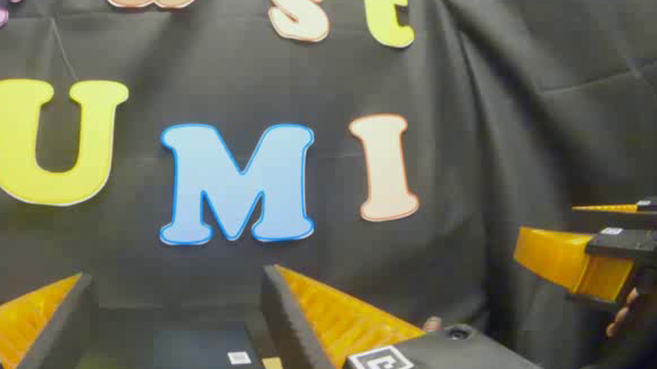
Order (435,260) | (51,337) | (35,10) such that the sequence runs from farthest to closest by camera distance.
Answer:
(435,260) > (35,10) > (51,337)

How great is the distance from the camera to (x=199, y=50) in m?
0.791

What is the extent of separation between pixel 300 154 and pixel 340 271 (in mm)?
358

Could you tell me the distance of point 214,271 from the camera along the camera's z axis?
2.616 feet

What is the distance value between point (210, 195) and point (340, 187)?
0.333 meters

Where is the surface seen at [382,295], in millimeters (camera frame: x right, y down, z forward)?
(175, 346, 970)

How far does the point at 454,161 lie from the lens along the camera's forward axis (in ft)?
3.596

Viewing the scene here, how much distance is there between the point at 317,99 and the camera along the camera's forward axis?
0.939 metres

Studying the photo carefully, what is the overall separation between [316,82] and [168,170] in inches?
18.41

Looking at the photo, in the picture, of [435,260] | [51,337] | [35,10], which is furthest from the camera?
[435,260]

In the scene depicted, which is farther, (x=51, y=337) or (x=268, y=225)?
(x=268, y=225)

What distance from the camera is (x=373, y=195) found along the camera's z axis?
3.199 feet

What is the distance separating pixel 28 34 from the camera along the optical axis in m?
0.579

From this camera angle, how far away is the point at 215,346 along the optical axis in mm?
567

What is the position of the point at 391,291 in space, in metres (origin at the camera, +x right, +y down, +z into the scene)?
(0.201, 0.336, 0.982)

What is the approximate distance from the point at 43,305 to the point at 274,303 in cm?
8.8

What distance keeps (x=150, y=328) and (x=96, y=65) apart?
68.5 centimetres

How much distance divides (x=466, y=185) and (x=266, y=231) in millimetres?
645

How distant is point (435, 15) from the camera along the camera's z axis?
115.7 centimetres

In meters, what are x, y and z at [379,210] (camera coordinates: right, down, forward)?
(0.139, 0.081, 0.977)

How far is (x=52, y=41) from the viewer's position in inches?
24.10

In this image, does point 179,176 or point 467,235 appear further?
point 467,235

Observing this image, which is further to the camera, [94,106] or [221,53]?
[221,53]
